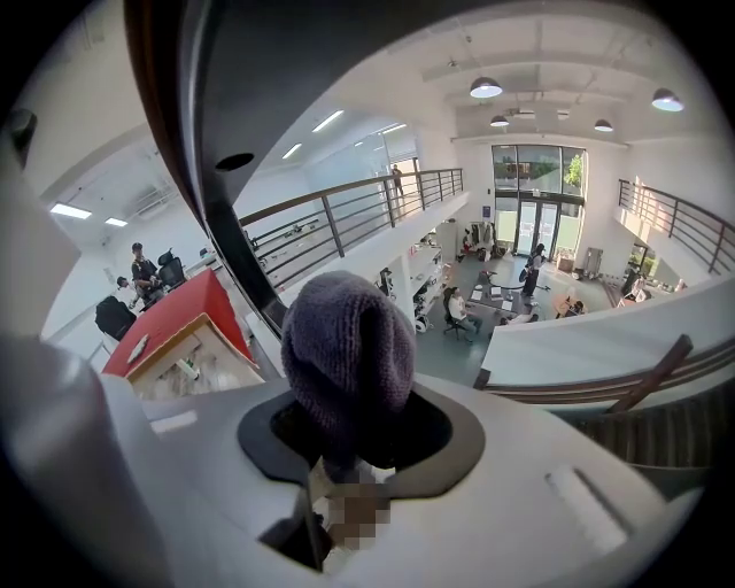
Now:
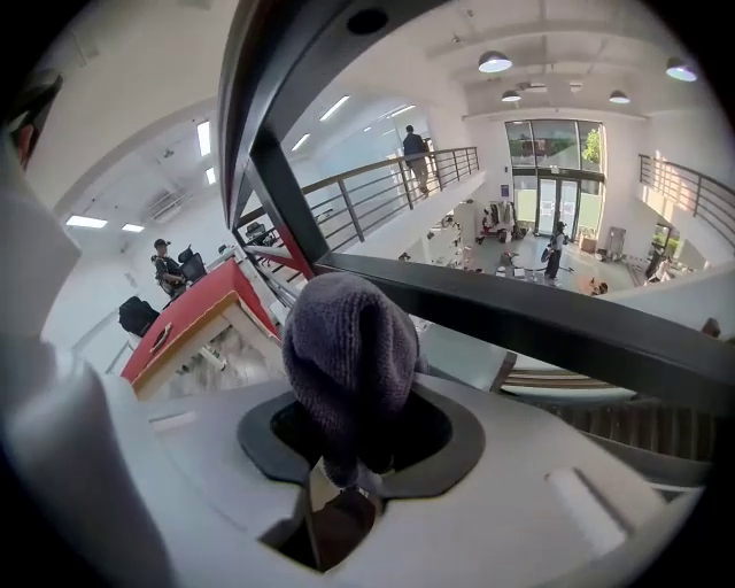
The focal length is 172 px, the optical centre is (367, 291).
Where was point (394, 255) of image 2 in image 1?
[375, 270]
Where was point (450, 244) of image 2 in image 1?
[430, 261]
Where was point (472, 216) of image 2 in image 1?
[453, 235]
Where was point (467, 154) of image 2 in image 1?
[453, 175]
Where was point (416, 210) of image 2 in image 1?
[398, 228]
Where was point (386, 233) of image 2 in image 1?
[366, 249]
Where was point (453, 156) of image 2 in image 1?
[438, 177]
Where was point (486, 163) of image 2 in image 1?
[470, 185]
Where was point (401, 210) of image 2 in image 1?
[383, 227]
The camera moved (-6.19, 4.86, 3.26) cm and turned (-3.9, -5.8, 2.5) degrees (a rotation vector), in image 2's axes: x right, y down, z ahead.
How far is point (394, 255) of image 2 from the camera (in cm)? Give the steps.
In image 1: (375, 270)
Lens distortion: small
Corrected for the turn = (375, 270) rotated by (3.9, 5.8, -2.5) degrees = (392, 257)
Disparity in x = 392 − 394 = -2 px, too small to triangulate
Estimated depth ≈ 235.7 cm
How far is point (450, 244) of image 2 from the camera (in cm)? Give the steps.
In image 1: (430, 261)
Lens distortion: small
Corrected for the turn = (430, 261) rotated by (3.9, 5.8, -2.5) degrees = (450, 244)
Disparity in x = 450 − 450 = 0 px, too small to triangulate
Estimated depth ≈ 386.6 cm
